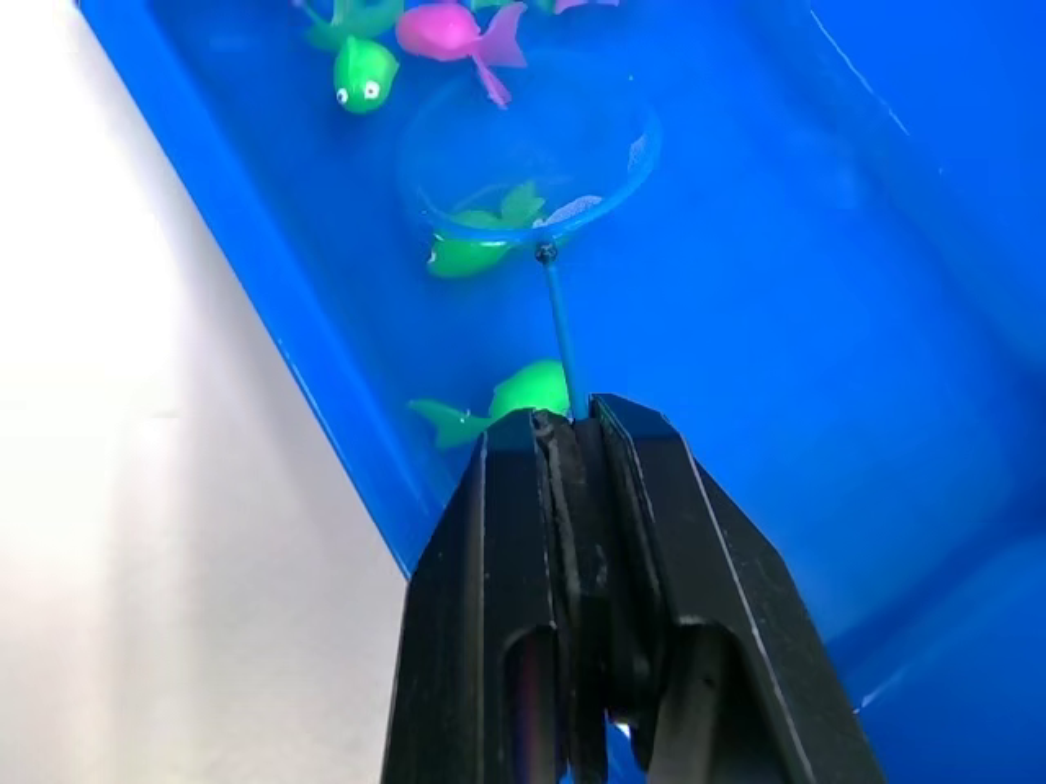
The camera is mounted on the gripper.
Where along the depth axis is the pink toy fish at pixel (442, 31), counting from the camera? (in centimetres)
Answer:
The camera is 17.5 centimetres from the pink toy fish at pixel (442, 31).
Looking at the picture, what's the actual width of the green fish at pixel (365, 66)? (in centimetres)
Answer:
Best guess: 1.6 centimetres.
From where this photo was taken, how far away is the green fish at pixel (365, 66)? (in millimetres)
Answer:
Its depth is about 170 millimetres.
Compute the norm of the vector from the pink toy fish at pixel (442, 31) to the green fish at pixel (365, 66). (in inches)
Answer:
roughly 0.9 inches
